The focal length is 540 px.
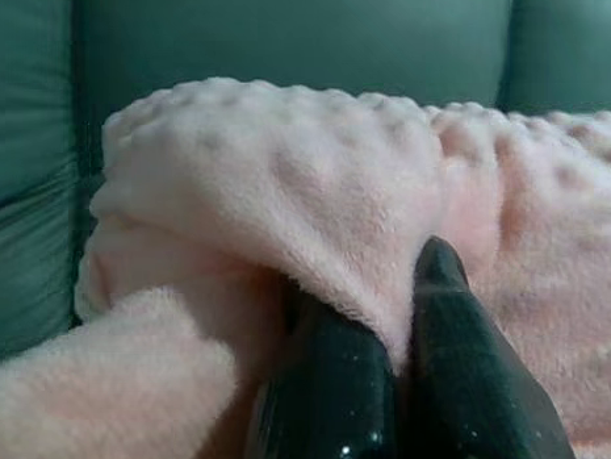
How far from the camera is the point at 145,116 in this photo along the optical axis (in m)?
0.141

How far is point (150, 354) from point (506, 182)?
0.085m

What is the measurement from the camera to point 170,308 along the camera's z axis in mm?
81

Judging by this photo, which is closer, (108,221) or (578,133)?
(108,221)

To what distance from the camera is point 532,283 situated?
0.316 ft

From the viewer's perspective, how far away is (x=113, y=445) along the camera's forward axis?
6.4 cm

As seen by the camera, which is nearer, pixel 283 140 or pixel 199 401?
pixel 199 401

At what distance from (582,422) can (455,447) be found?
33mm

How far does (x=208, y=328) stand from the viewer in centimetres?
7.9

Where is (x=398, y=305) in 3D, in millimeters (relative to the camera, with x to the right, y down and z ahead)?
(12, 10, 69)

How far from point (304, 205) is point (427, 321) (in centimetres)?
2.4

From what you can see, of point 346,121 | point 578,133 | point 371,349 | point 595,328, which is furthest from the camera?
point 578,133

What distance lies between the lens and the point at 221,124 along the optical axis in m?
0.102

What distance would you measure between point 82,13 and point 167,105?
1.698ft

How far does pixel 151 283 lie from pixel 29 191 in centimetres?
59.3

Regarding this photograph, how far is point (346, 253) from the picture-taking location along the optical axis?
0.236ft

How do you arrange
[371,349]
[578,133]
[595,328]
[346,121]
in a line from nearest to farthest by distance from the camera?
[371,349] → [595,328] → [346,121] → [578,133]

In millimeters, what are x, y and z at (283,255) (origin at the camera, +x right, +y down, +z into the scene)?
(-3, 4, 73)

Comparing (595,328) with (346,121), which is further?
(346,121)

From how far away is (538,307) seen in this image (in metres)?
0.092

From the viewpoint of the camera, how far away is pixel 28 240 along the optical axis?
0.617m

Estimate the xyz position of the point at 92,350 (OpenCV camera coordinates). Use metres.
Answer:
(-0.027, 0.015, 0.070)
